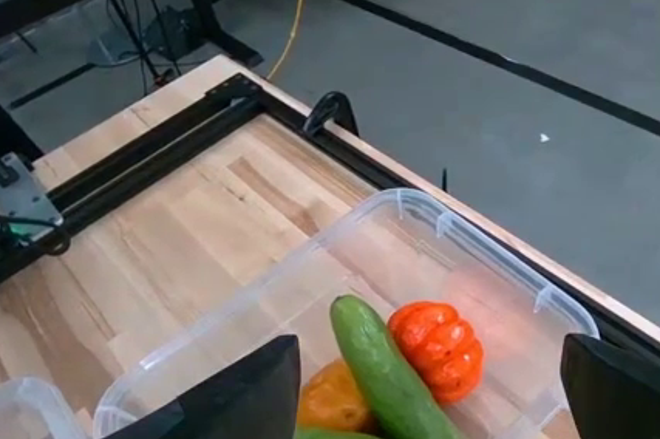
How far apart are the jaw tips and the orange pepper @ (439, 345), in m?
0.261 m
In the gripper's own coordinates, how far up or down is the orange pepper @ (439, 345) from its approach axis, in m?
0.124 m down
